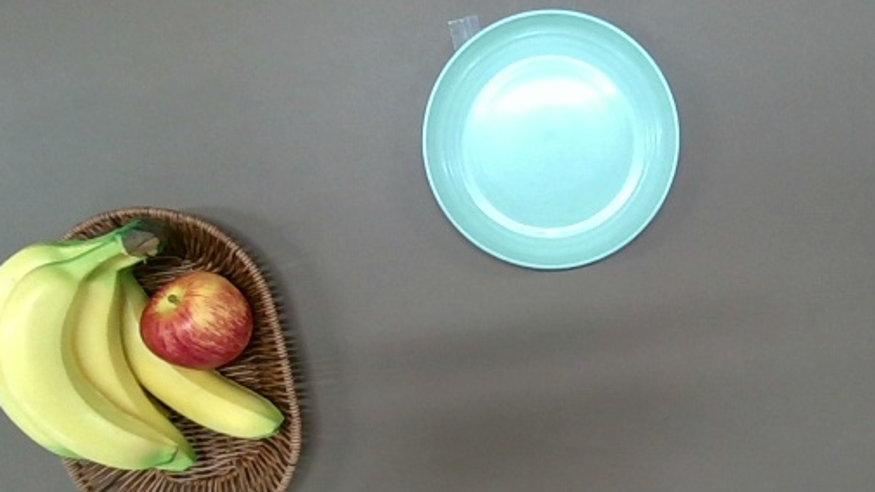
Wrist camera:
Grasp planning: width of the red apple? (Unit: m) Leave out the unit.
0.077

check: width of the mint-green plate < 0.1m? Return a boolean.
false

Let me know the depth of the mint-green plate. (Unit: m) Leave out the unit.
0.530

